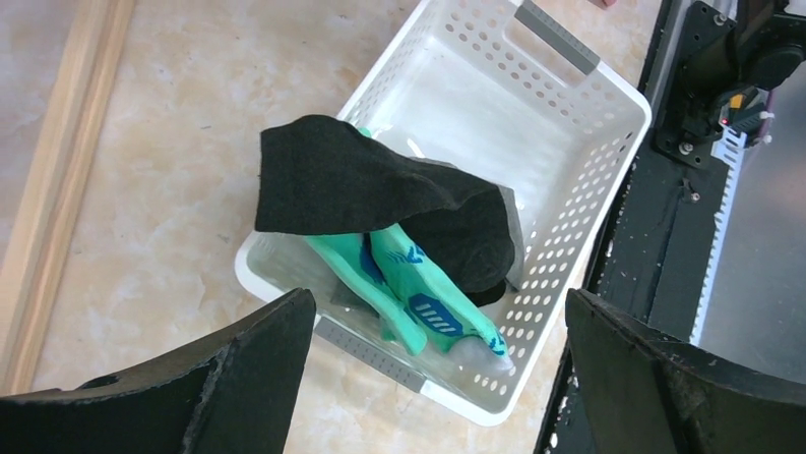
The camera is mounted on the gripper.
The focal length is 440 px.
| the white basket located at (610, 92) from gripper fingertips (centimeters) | 30.5 |
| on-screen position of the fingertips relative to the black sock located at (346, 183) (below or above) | below |
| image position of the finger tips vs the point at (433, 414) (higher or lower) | higher |
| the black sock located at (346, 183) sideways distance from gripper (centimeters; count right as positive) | -5.2 |
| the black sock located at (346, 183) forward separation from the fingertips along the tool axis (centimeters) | 10.5 |
